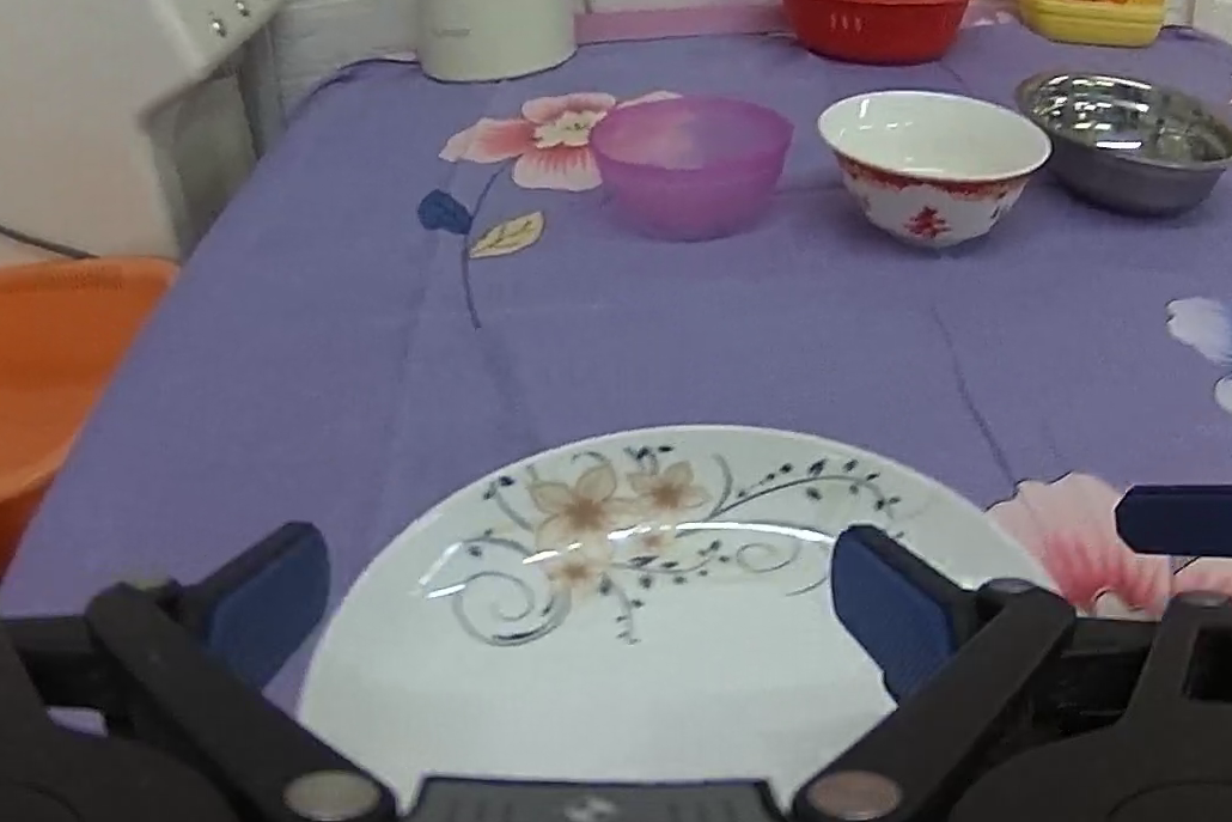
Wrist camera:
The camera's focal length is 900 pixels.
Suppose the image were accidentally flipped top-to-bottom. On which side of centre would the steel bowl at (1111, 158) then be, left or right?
right

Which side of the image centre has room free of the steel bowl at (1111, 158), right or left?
left

